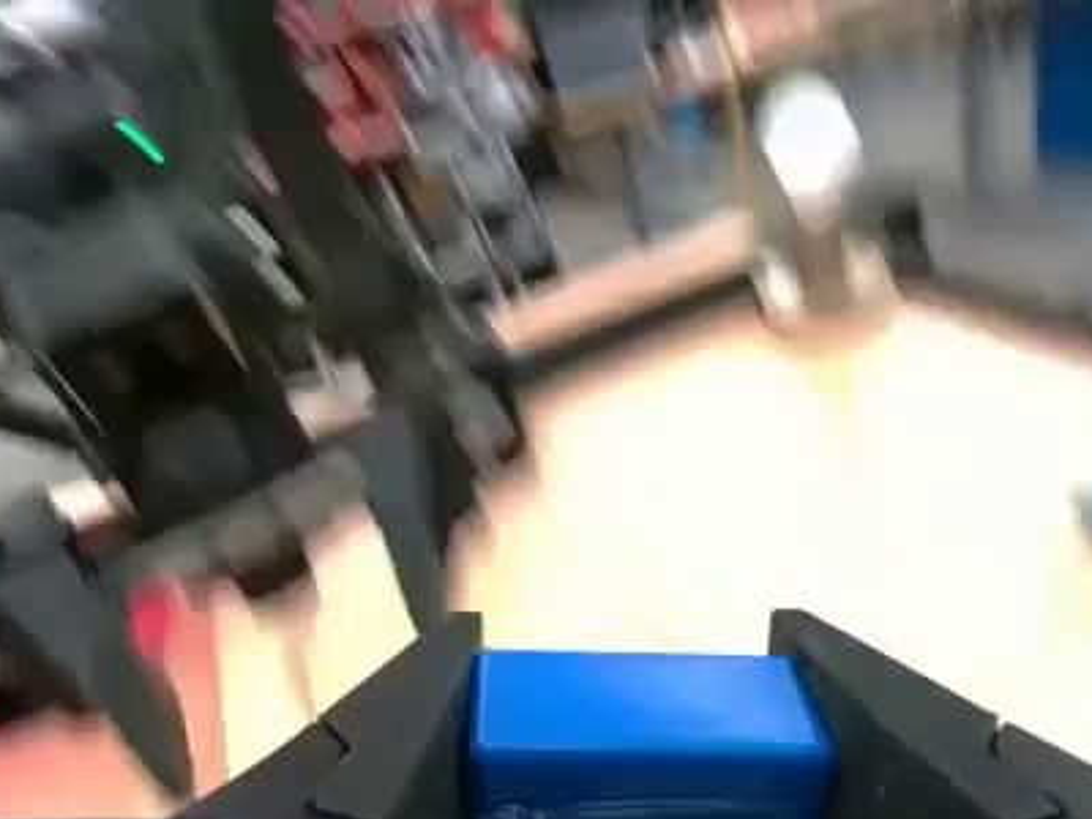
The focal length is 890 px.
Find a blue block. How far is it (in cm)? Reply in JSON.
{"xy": [648, 754], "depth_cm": 8.3}
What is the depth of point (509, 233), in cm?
218.6
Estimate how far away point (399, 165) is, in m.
2.087
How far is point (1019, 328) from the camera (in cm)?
57.2
